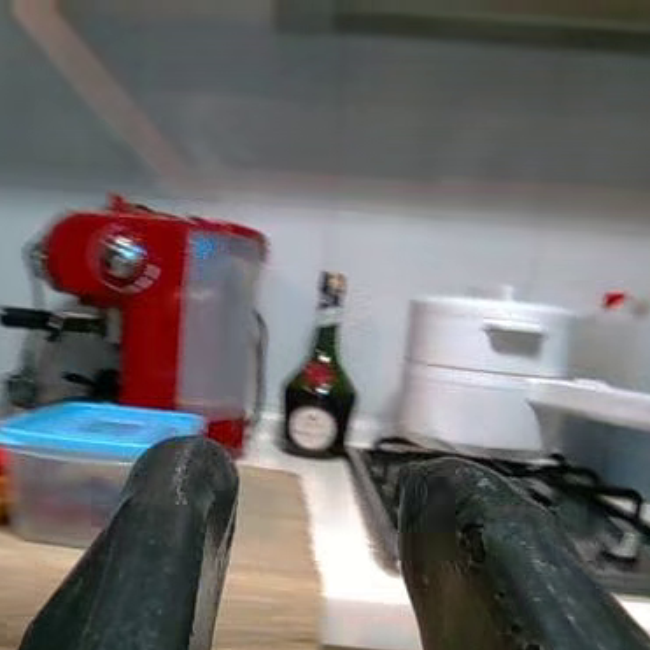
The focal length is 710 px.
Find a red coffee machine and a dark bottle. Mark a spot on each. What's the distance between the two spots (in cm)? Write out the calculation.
Red coffee machine: pixel (176, 275), depth ≈ 81.2 cm
Dark bottle: pixel (319, 395), depth ≈ 91.6 cm
Offset in the image plane ≈ 22.0 cm
Depth offset = 91.6 − 81.2 = 10.4 cm
Distance = √(offset in the image plane² + depth offset²) = √(22.0² + 10.4²) = 24.3 cm
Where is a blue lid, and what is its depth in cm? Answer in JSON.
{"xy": [105, 430], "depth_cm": 51.1}
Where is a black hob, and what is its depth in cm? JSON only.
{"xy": [631, 556], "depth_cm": 53.8}
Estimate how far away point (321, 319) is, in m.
0.940
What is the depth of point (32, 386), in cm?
88.6
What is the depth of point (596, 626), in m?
0.062
